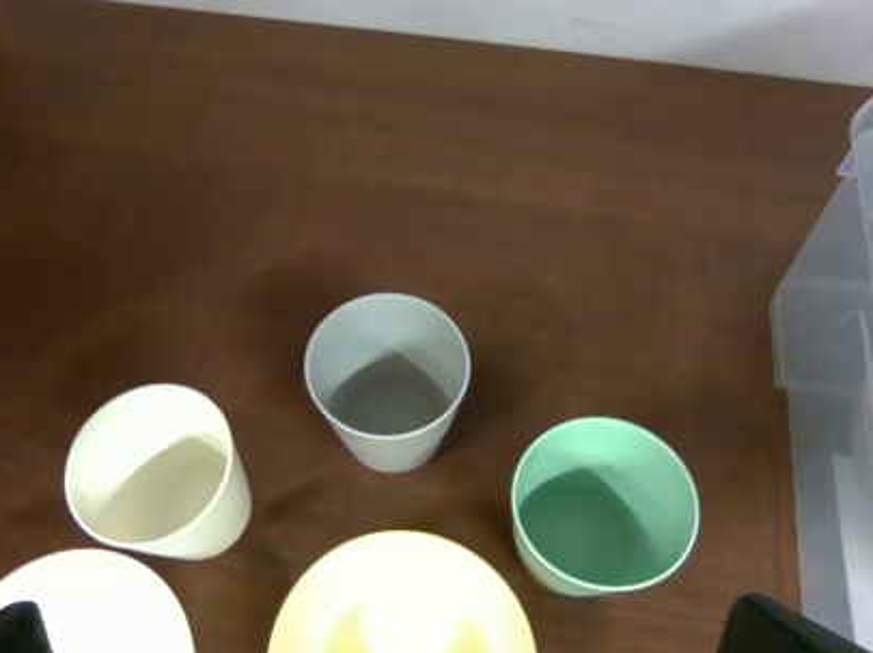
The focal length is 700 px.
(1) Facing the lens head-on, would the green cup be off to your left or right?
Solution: Left.
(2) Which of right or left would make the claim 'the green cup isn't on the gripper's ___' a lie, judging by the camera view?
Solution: Right.
